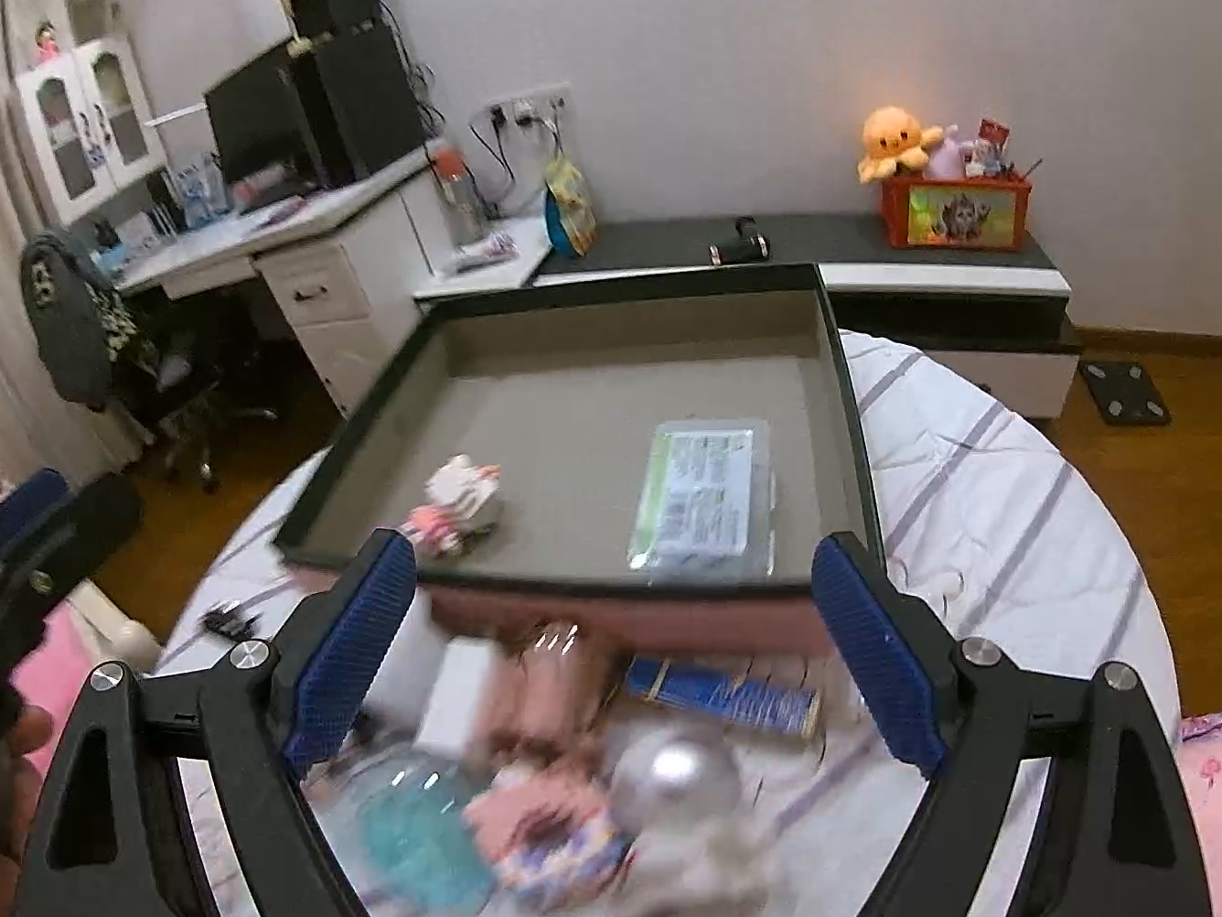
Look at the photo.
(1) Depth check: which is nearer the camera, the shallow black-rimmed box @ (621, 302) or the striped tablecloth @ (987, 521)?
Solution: striped tablecloth
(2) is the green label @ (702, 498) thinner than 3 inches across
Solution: Yes
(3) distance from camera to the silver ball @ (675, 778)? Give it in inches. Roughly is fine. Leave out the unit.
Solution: 6
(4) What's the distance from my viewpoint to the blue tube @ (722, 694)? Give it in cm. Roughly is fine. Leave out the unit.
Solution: 19
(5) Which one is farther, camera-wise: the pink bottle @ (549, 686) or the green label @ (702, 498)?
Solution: green label
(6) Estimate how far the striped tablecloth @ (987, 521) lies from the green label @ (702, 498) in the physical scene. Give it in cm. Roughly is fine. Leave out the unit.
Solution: 15
